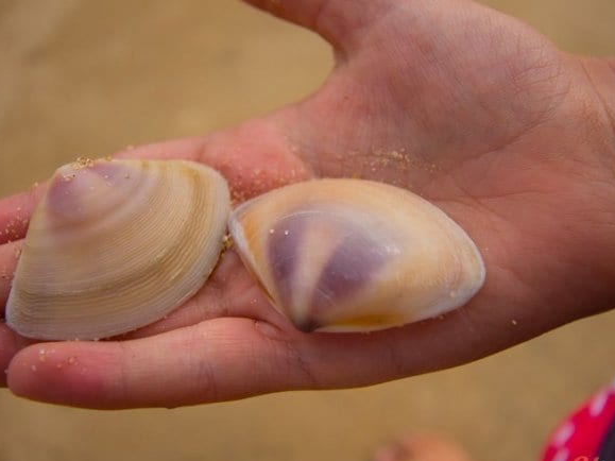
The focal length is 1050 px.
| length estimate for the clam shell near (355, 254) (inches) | 2.0 |
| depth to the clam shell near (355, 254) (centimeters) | 20.5 |
